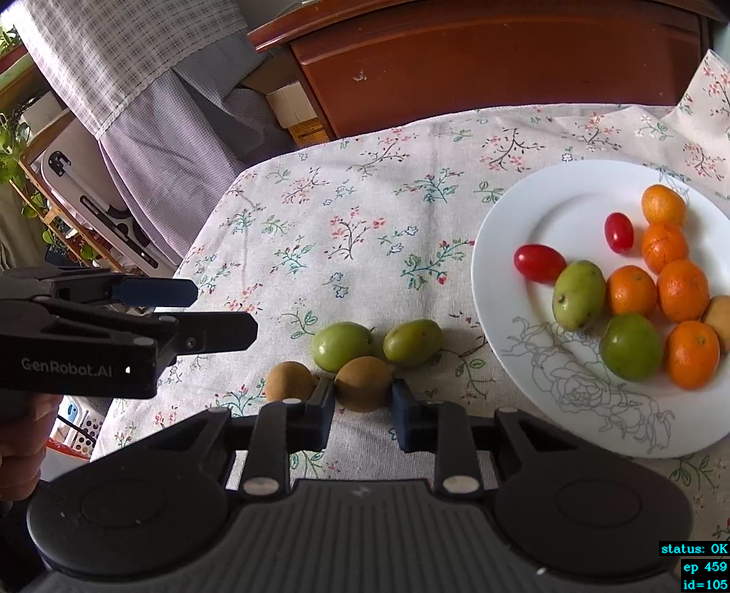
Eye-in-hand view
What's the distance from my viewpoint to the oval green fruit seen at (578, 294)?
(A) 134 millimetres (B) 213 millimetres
A

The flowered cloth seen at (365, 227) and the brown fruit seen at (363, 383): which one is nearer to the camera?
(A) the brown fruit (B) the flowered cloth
A

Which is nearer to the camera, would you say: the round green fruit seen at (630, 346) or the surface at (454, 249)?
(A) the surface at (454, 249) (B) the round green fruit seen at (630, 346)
B

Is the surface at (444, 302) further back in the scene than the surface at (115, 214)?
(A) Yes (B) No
B

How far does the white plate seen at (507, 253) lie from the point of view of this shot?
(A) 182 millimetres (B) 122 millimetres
A

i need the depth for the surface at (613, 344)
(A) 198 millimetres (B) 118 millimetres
B

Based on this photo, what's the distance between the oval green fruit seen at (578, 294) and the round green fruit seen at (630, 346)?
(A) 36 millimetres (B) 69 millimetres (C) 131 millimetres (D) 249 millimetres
A

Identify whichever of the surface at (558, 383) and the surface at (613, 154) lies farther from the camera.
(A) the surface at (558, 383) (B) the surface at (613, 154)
B

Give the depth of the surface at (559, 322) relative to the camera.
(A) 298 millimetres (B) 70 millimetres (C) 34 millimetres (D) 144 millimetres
D

